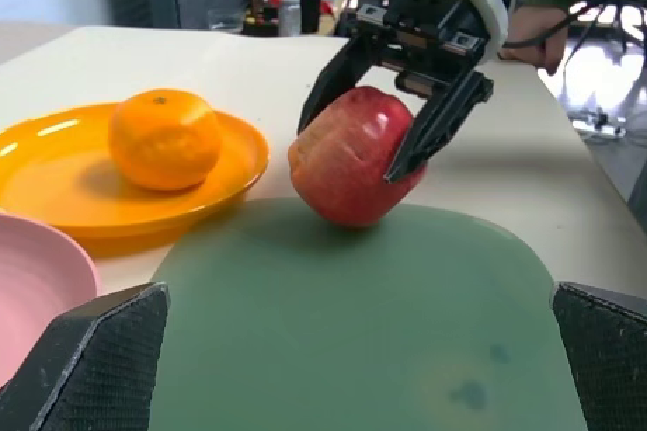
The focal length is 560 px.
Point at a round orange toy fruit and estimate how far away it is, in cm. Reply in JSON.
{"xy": [164, 131], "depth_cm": 34.4}
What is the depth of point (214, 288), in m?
0.289
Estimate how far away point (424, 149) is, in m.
0.285
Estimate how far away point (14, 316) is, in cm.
26.2
